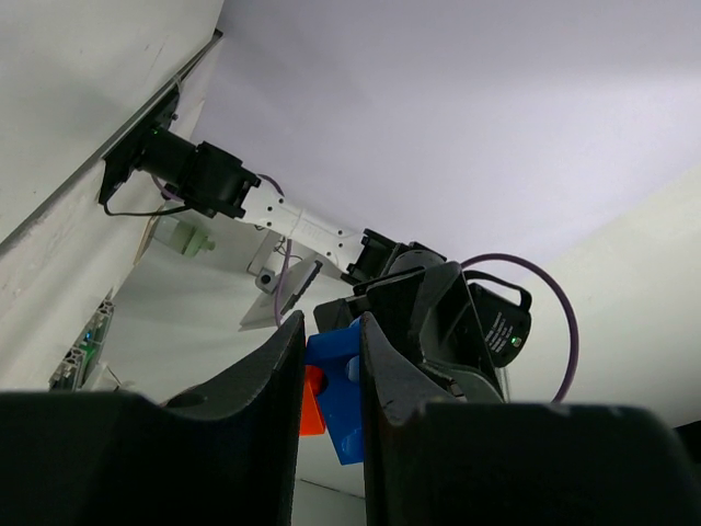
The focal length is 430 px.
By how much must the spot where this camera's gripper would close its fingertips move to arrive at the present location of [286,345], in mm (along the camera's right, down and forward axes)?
(-10, 2, -41)

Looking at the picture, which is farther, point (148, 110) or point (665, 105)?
point (665, 105)

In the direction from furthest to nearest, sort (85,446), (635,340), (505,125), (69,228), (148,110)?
(635,340) → (505,125) → (148,110) → (69,228) → (85,446)

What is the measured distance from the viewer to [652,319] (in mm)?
1132

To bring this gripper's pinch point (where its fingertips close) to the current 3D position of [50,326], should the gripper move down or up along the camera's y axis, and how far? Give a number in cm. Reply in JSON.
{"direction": "down", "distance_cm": 7.0}

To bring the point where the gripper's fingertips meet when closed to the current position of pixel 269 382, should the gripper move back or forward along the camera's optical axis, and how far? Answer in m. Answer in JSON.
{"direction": "back", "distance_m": 0.064}

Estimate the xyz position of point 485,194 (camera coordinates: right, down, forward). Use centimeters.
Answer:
(28.8, -15.0, 90.2)

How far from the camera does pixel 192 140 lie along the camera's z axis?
0.884 metres

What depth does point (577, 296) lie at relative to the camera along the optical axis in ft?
3.625

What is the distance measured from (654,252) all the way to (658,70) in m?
0.445

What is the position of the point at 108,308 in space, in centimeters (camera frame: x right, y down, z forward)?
(-50.7, 9.0, 89.8)

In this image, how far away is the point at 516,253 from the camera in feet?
3.339

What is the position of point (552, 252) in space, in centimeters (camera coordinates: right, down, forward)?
(48.0, -3.1, 100.5)

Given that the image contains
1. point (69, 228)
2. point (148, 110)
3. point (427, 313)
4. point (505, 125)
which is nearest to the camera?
point (427, 313)

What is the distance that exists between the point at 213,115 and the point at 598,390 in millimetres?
1438

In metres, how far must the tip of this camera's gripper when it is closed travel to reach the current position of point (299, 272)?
0.748

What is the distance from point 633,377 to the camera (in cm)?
134.5

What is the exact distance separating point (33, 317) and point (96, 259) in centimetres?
17.6

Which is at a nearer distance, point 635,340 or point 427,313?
point 427,313

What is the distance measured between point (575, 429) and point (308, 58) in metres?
0.802

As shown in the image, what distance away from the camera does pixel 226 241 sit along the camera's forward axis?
117.2 cm

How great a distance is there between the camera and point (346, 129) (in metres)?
0.830

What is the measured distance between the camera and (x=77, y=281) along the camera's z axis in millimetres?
635

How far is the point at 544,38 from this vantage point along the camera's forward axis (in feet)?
2.213

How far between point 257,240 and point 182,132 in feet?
1.330

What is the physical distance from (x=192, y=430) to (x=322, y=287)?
105.4 centimetres
